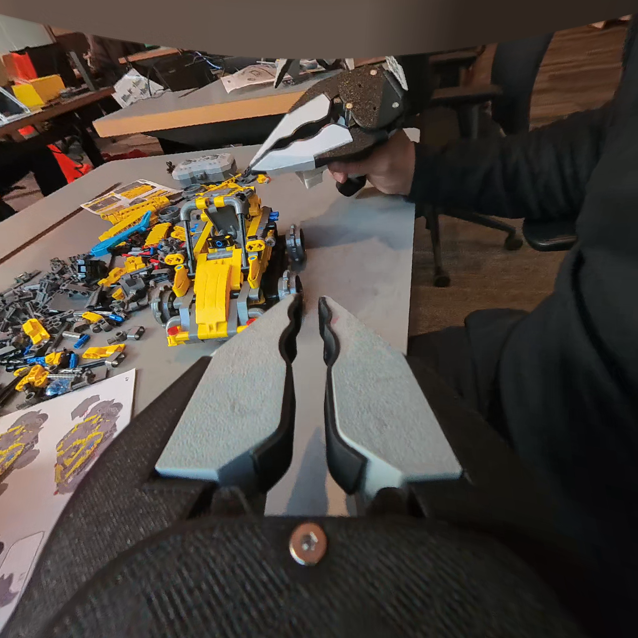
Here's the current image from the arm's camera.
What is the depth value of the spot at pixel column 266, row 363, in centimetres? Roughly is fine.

9 cm from the camera.

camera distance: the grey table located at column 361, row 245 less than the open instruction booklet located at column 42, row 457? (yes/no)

no

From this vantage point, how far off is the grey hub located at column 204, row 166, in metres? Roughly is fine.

I'd estimate 0.52 m.

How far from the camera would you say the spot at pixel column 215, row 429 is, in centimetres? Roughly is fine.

7 cm, roughly.

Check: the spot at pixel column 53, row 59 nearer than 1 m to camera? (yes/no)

no

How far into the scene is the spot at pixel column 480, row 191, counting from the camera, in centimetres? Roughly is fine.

About 37 cm from the camera.

